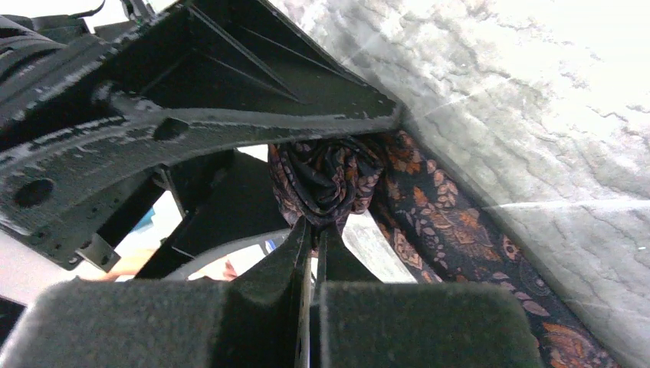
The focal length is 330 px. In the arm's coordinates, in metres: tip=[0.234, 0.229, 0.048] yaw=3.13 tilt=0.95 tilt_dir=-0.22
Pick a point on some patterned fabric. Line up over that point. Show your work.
Patterned fabric: pixel (452, 247)
Where the gripper would land: (352, 206)
Offset right in the image ≈ 0.046 m
Offset up in the image ≈ 0.006 m (measured in the arm's xy plane; from this camera angle, the point appears below the landing spot)
Image right, in the arm's axes = (cos(yaw), sin(yaw)) = (cos(3.13), sin(3.13)) = (-1.000, 0.012)
Image up, in the arm's axes = (-sin(yaw), cos(yaw)) = (-0.012, -1.000)
Move = offset right · image right + offset up · image up = 0.046 · (-1.000, 0.012) + 0.006 · (-0.012, -1.000) = (-0.046, -0.005) m
New position = tip + move = (0.234, 0.229) + (-0.046, -0.005) = (0.188, 0.224) m
Distance to move = √((-0.046)² + (-0.005)²) = 0.046 m
Lined up to begin with (within 0.02 m)? 0.046 ≥ 0.02, so no
